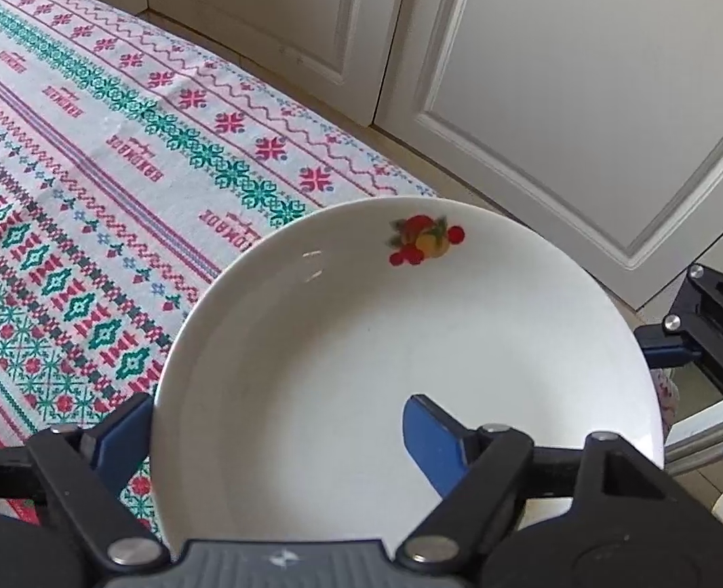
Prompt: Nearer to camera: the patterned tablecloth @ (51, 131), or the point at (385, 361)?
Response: the point at (385, 361)

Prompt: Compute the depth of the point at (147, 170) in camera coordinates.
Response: about 22.0 centimeters

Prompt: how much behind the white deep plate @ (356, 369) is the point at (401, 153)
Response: about 71.4 centimeters

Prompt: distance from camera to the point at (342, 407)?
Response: about 17.2 centimeters

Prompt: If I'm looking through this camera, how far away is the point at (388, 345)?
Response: about 18.5 centimeters

